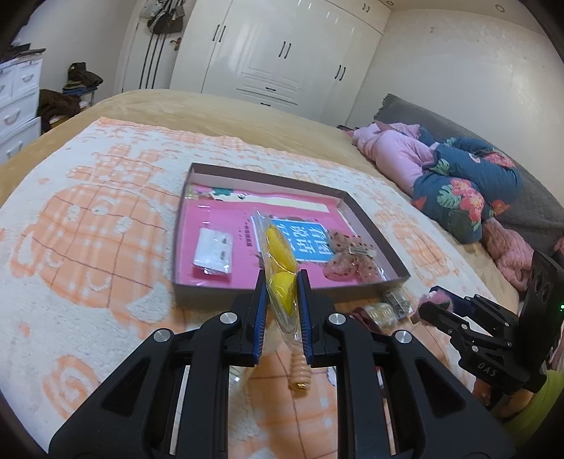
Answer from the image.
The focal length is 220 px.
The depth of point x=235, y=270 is 22.7 cm.
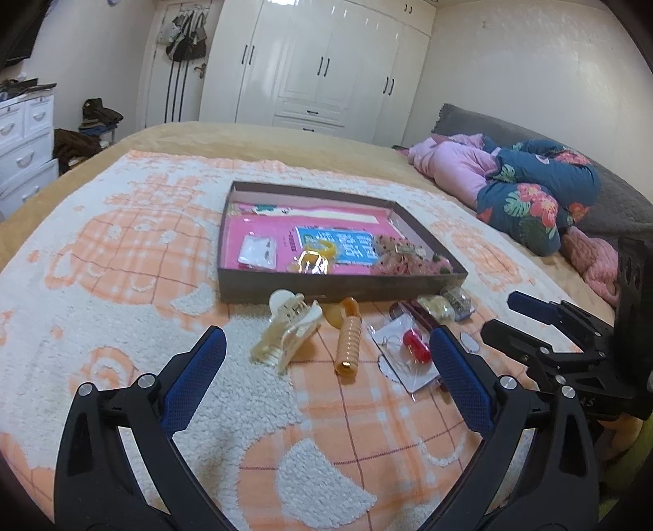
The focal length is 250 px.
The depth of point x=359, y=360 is 19.3 cm.
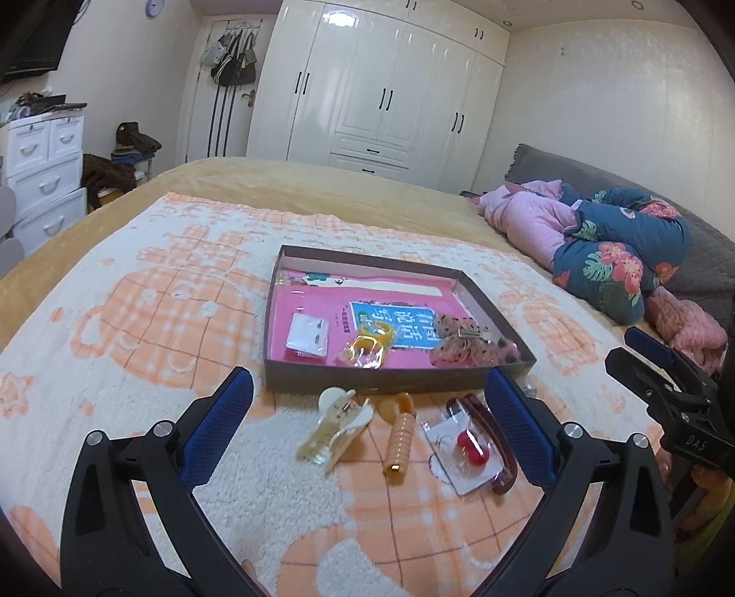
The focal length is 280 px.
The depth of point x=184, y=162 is 251.0 cm.
